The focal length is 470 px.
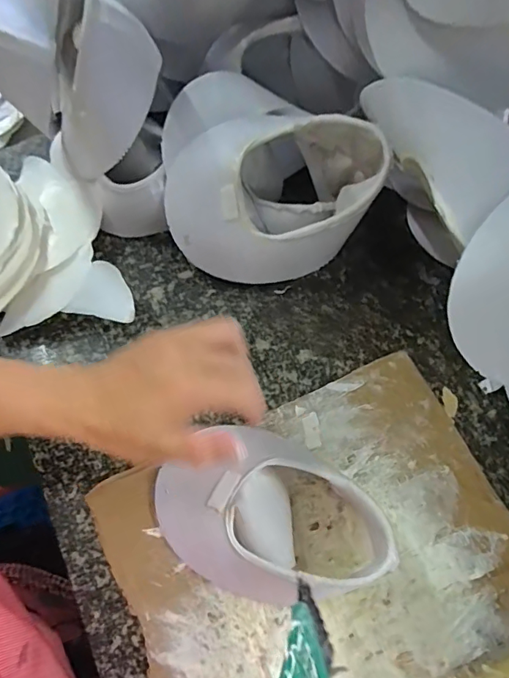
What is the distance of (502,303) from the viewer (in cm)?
26.6

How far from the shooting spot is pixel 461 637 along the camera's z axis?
28.8cm

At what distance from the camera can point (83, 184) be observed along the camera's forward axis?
44.7cm

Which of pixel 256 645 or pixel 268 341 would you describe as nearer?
pixel 256 645

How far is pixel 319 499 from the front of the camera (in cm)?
32.9

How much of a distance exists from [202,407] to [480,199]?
19.3 centimetres

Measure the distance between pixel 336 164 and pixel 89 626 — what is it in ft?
1.38

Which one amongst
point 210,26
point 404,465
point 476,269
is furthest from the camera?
point 210,26

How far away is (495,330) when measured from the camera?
273 millimetres

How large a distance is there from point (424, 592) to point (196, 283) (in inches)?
11.99

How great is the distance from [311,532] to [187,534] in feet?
0.29

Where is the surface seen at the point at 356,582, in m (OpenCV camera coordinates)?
(0.060, 0.143, 0.251)

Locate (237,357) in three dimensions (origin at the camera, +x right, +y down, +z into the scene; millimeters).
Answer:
(-10, 14, 267)

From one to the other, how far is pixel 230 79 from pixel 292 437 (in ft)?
0.93

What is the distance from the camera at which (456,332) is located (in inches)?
11.02

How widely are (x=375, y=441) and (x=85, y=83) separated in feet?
1.07

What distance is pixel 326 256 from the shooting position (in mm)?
396

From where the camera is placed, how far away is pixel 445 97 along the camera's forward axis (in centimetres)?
30.0

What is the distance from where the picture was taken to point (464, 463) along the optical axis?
0.34 m

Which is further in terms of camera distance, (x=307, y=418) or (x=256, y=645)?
(x=307, y=418)

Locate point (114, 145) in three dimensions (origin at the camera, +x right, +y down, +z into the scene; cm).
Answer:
(-10.8, -14.0, 39.0)

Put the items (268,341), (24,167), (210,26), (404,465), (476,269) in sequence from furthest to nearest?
(24,167)
(210,26)
(268,341)
(404,465)
(476,269)

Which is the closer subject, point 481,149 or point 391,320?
point 481,149
